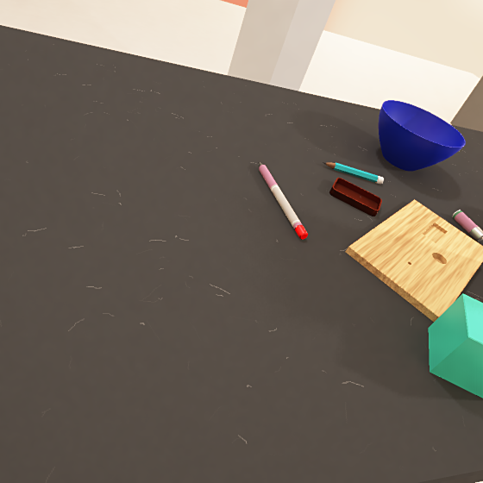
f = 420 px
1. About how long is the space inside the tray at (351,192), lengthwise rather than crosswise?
6.3 cm.
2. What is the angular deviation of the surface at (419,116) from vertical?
17 degrees.
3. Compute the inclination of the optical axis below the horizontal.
39 degrees.
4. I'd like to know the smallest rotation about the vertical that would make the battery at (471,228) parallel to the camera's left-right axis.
67 degrees.
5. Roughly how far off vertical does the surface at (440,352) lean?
0 degrees.
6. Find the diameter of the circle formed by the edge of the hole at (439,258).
1.9 cm.
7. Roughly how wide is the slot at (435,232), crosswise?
1.9 cm.
